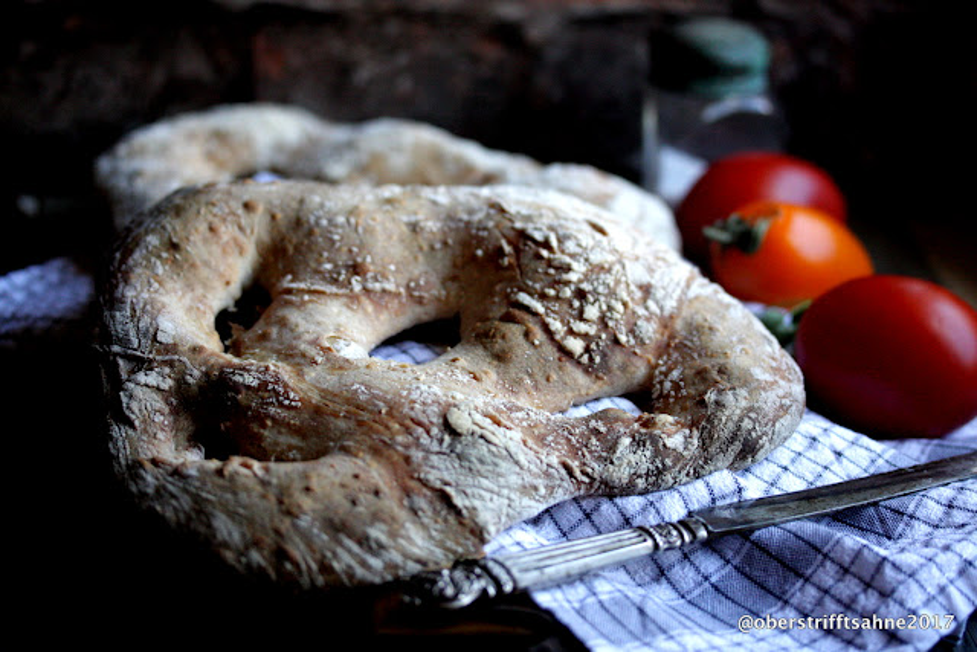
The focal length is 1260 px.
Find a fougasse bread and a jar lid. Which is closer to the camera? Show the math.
Fougasse bread: pixel (444, 419), depth ≈ 37.6 cm
Jar lid: pixel (712, 58), depth ≈ 55.9 cm
Compare the depths: 37.6 < 55.9
Closer to the camera: fougasse bread
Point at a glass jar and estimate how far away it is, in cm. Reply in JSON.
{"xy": [706, 101], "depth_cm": 58.7}
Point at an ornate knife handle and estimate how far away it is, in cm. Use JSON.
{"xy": [547, 564], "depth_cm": 35.9}
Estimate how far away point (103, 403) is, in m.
0.39
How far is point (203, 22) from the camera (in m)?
0.60
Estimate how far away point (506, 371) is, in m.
0.40
